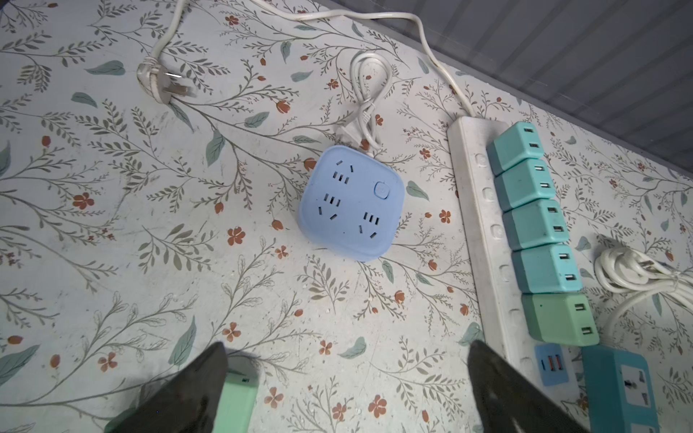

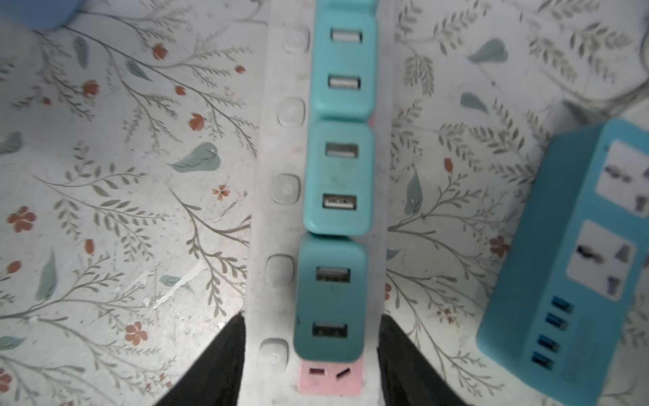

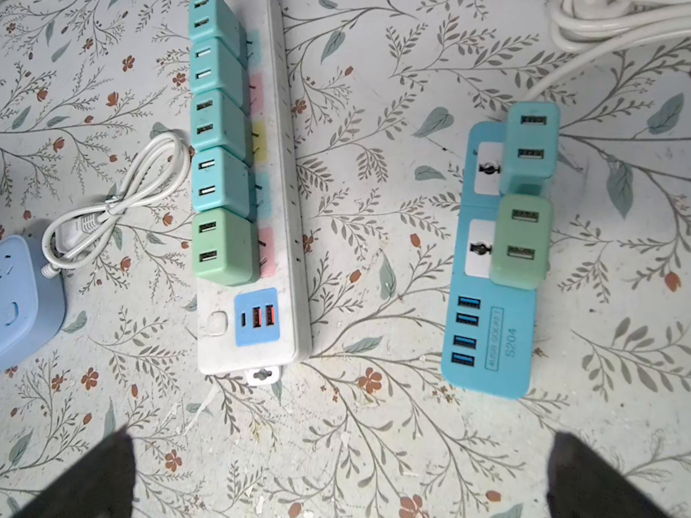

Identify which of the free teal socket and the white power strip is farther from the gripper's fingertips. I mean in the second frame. the free teal socket
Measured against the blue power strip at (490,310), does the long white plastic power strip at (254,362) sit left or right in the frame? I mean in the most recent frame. left
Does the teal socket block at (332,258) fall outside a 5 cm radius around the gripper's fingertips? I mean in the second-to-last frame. no
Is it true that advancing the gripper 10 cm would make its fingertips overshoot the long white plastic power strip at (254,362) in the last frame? no
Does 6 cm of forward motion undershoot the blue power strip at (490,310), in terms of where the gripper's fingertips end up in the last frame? yes
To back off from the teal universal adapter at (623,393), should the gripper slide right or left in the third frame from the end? left
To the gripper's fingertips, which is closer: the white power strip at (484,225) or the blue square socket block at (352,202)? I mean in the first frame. the blue square socket block
